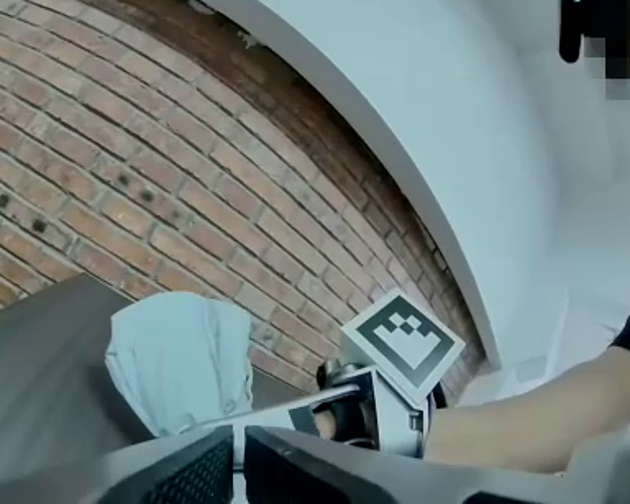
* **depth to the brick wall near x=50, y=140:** 33 cm.
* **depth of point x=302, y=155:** 65 cm.
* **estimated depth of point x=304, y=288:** 67 cm.
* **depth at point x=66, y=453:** 7 cm.
